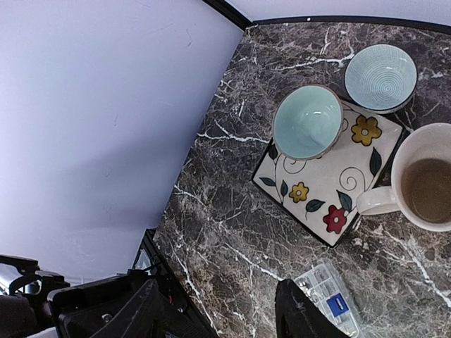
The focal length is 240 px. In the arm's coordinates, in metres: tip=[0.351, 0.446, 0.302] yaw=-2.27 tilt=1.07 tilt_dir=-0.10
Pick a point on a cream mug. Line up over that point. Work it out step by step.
Cream mug: at (428, 144)
Spot straight below the gripper: (367, 256)
Offset right in the image ≈ 0.106 m
Offset up in the image ≈ 0.097 m
Image right, in the arm's axes = (cos(yaw), sin(yaw)) = (cos(-2.27), sin(-2.27)) = (-0.644, -0.765)
Image up, in the arm's axes = (-sin(yaw), cos(yaw)) = (0.765, -0.644)
Move = offset right × image right + offset up × image up = 0.106 × (-0.644, -0.765) + 0.097 × (0.765, -0.644) = (0.006, -0.144) m
Goal = tip + move = (0.351, 0.446) + (0.006, -0.144) = (0.357, 0.302) m
Length of the move = √(0.006² + (-0.144)²) = 0.144 m
Already lined up (within 0.02 m)? 0.144 ≥ 0.02, so no
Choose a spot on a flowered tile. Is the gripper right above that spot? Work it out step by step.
Flowered tile: at (318, 190)
Spot straight below the gripper: (367, 256)
Offset right in the image ≈ -0.064 m
Offset up in the image ≈ 0.111 m
Image right, in the arm's axes = (cos(yaw), sin(yaw)) = (cos(-2.27), sin(-2.27)) = (-0.644, -0.765)
Image up, in the arm's axes = (-sin(yaw), cos(yaw)) = (0.765, -0.644)
Move = offset right × image right + offset up × image up = -0.064 × (-0.644, -0.765) + 0.111 × (0.765, -0.644) = (0.126, -0.023) m
Goal = tip + move = (0.351, 0.446) + (0.126, -0.023) = (0.477, 0.423) m
Length of the move = √(0.126² + (-0.023)²) = 0.128 m
Lined up (within 0.02 m)? 0.128 ≥ 0.02, so no
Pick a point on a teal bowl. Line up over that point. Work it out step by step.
Teal bowl: at (307, 120)
Spot straight below the gripper: (367, 256)
Offset right in the image ≈ -0.051 m
Offset up in the image ≈ 0.219 m
Image right, in the arm's axes = (cos(yaw), sin(yaw)) = (cos(-2.27), sin(-2.27)) = (-0.644, -0.765)
Image up, in the arm's axes = (-sin(yaw), cos(yaw)) = (0.765, -0.644)
Move = offset right × image right + offset up × image up = -0.051 × (-0.644, -0.765) + 0.219 × (0.765, -0.644) = (0.200, -0.102) m
Goal = tip + move = (0.351, 0.446) + (0.200, -0.102) = (0.551, 0.344) m
Length of the move = √(0.200² + (-0.102)²) = 0.225 m
Already lined up (within 0.02 m)? 0.225 ≥ 0.02, so no
